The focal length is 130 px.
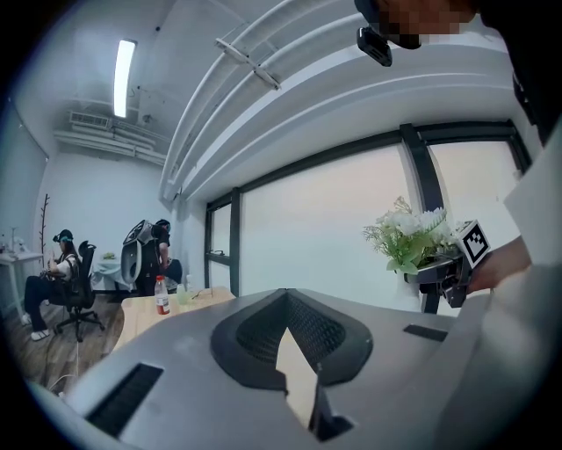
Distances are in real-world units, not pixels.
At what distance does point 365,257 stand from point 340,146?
0.751 m

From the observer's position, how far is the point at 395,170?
2.091 ft

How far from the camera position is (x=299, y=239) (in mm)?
1026

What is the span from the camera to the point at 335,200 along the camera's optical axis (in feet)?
2.865

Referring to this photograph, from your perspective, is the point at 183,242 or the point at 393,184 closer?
the point at 393,184

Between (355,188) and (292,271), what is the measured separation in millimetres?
768

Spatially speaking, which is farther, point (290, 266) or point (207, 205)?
point (207, 205)

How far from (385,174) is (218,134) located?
125.0 cm

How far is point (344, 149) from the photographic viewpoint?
787 millimetres

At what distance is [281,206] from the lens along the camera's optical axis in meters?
1.171

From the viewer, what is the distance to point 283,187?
1180 mm

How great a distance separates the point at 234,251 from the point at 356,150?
1486 mm

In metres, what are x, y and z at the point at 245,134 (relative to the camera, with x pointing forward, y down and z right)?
(0.963, -0.762, -0.321)

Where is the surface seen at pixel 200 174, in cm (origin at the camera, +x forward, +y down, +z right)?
(153.5, -67.1, -110.3)

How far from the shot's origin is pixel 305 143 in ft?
2.640

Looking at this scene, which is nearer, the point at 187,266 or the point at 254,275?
the point at 254,275

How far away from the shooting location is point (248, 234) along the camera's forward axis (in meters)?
1.426
